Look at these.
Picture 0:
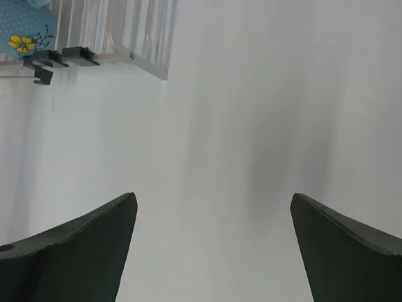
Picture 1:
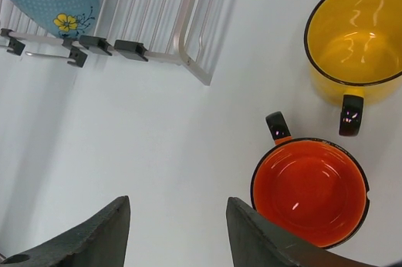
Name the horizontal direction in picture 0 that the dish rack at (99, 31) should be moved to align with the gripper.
right

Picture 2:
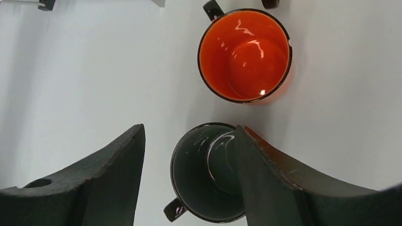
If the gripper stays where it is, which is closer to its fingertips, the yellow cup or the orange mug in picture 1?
the orange mug

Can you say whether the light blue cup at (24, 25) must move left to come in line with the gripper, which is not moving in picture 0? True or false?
false

